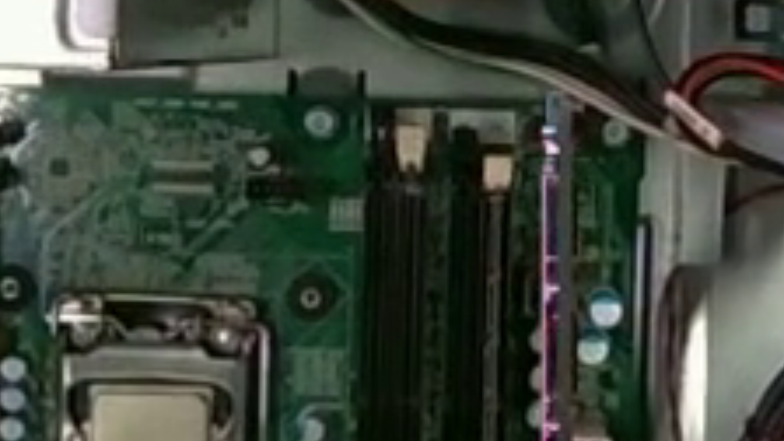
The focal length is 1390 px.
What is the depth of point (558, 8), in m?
0.352
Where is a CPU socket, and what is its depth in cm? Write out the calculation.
Pixel: (166, 372)
Edges: (64, 435), (257, 435)
Span in pixels = 257 - 64 = 193 px
True span ≈ 4.7 cm
Depth = focal length · true span / span in pixels = 1390 · 4.7 / 193 = 33.8 cm
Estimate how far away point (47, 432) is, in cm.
34.0
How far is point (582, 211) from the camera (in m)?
0.344
